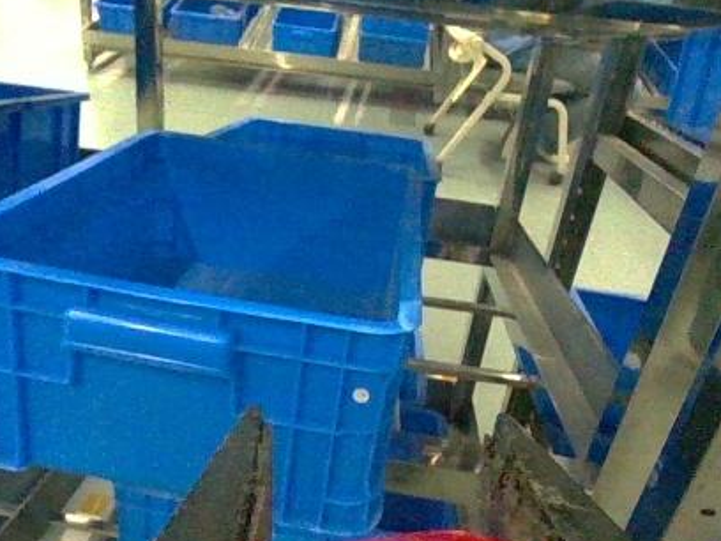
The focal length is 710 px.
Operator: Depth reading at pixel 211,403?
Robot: approx. 446 mm
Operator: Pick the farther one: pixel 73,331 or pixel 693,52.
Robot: pixel 693,52
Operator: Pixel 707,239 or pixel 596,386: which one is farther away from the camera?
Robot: pixel 596,386
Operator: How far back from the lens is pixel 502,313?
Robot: approx. 1048 mm
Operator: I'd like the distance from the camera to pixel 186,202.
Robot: approx. 836 mm
